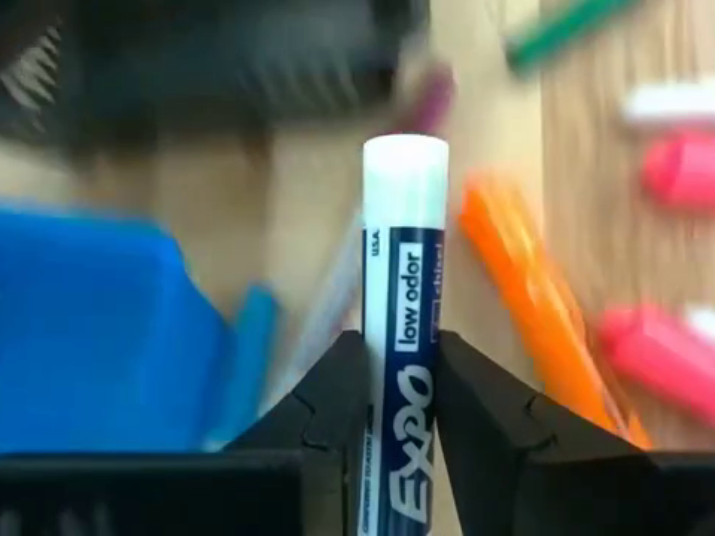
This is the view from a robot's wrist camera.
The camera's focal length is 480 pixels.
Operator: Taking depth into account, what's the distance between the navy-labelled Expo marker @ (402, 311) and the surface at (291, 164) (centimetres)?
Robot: ~9.5 cm.
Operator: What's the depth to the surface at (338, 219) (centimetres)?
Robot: ~16.0 cm.
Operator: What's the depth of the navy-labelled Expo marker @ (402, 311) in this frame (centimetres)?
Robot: ~9.0 cm.
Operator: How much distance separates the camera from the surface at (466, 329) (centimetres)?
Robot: ~14.5 cm.
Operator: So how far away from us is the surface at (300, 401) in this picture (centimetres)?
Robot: ~7.2 cm.
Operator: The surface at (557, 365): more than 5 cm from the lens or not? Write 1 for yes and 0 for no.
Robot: 1
